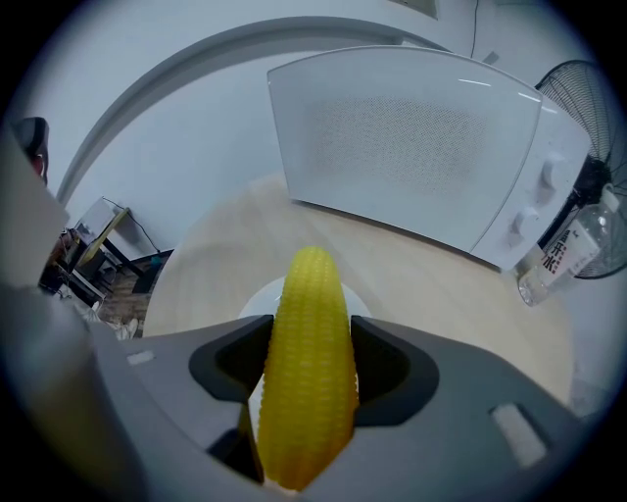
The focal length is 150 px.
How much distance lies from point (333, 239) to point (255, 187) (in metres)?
0.34

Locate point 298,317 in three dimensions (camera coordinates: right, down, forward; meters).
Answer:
(-0.008, 0.039, 0.077)

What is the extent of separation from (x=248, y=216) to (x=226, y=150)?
0.70 m

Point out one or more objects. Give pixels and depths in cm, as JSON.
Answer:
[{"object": "corn", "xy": [306, 366], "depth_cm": 5.9}]

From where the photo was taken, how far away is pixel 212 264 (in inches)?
9.18

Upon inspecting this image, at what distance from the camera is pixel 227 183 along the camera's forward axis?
31.54 inches

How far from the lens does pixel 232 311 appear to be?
0.571ft

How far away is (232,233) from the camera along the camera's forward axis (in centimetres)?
28.5

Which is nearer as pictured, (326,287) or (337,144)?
(326,287)

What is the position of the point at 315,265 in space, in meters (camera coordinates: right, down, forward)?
(0.002, 0.013, 0.104)

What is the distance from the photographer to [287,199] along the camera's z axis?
354mm

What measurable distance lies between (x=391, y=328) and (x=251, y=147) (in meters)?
1.03

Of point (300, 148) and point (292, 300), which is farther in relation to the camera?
point (300, 148)

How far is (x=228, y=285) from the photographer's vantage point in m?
0.20

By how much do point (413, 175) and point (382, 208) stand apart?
0.07 m

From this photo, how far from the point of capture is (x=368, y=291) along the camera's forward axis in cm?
17.8

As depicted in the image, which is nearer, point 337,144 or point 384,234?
point 337,144

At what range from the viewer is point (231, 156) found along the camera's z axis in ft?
2.38
